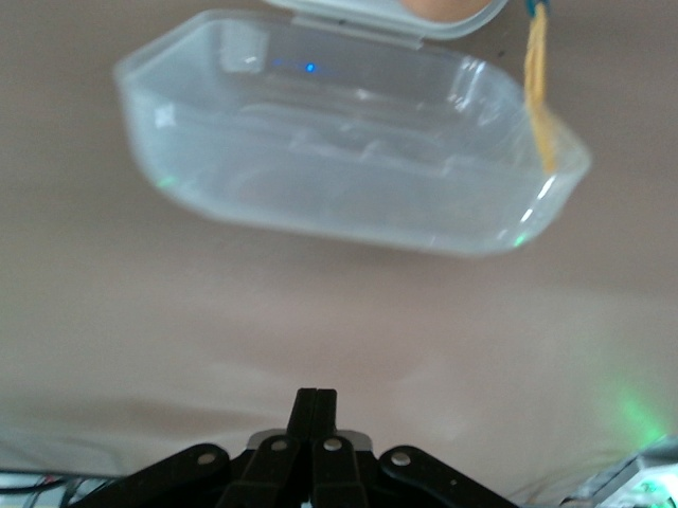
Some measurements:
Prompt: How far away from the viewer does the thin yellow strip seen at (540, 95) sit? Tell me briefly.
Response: Measured from the camera, the thin yellow strip seen at (540, 95) is 18.2 cm away.

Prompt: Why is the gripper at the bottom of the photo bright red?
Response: The gripper isn't red; it's black.

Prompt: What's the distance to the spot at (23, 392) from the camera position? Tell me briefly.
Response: From the viewpoint of this photo, the spot at (23, 392) is 41.3 cm away.

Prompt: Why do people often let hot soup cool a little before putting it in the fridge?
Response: Very hot soup can warm up the fridge and the other food inside it.

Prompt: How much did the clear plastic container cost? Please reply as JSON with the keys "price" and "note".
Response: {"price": null, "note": "The photo doesn't show what the container cost, so I can't tell."}

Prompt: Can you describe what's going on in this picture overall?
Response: A black gripper points toward an open, see-through plastic container on a plain beige-brown surface. Something yellow and thin hangs over one end of the container, and a green light glows near the lower right corner. There are also some dark cables at the lower left.

